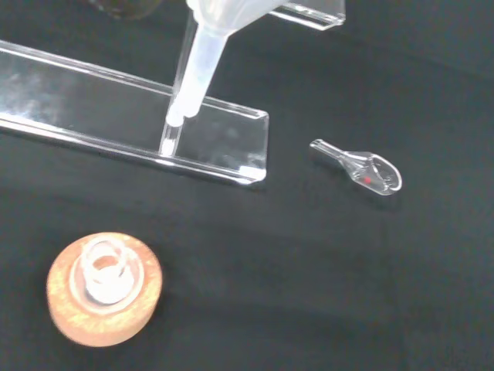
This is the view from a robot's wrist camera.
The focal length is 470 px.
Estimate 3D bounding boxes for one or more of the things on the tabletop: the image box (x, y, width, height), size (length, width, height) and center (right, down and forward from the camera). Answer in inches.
1. round cork stand: [46, 233, 116, 114]; [3.1, 3.0, 1.4]; [-4.1, 3.0, 13.8] in

